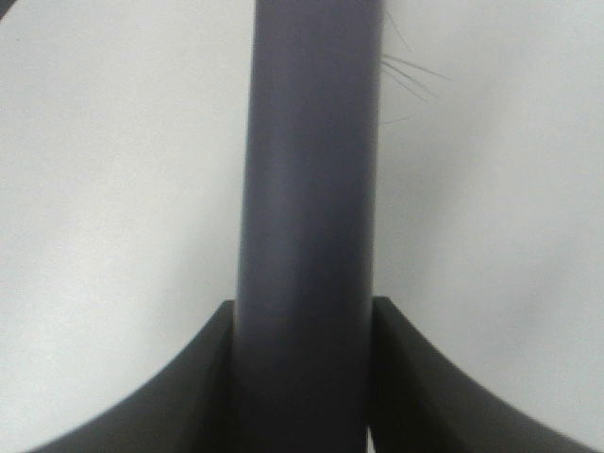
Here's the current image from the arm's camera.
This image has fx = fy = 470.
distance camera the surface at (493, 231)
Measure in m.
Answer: 0.205 m.
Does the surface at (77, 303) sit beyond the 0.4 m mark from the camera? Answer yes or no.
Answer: No.
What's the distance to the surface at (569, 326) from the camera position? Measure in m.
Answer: 0.213 m.
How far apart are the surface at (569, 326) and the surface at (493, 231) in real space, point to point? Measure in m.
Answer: 0.057 m.
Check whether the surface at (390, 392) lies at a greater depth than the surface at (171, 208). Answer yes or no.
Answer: No.
